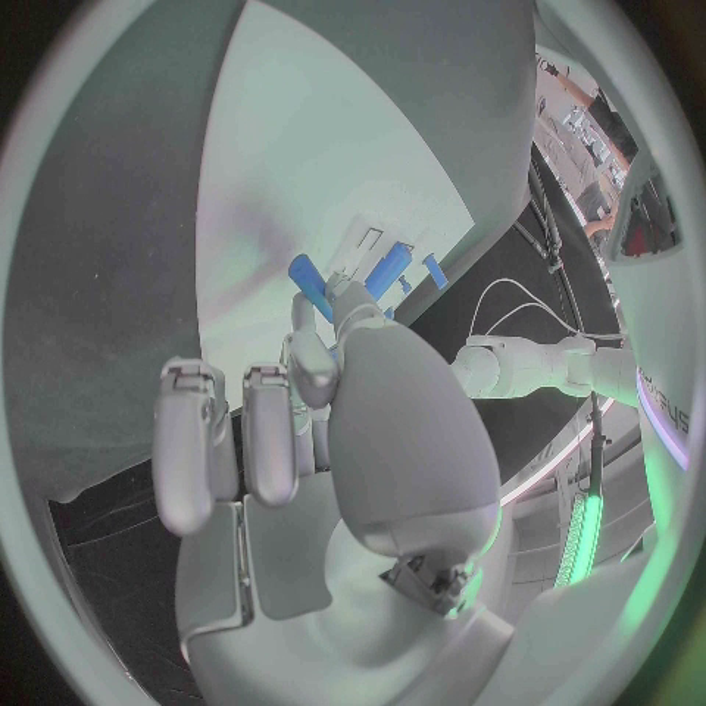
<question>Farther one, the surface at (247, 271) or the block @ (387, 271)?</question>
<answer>Between the surface at (247, 271) and the block @ (387, 271), the more distant from the lens is the block @ (387, 271).</answer>
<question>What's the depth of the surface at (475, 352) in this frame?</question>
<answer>The camera sees the surface at (475, 352) at a depth of 13.5 inches.</answer>
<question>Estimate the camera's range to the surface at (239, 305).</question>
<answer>The estimated depth of the surface at (239, 305) from the camera is 5.3 inches.</answer>
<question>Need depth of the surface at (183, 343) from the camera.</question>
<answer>The camera is separated from the surface at (183, 343) by 5.0 inches.</answer>
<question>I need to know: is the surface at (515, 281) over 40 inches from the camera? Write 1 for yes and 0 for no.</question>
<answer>0</answer>
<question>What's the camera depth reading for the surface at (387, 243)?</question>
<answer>The distance between the lens and the surface at (387, 243) is 6.3 inches.</answer>
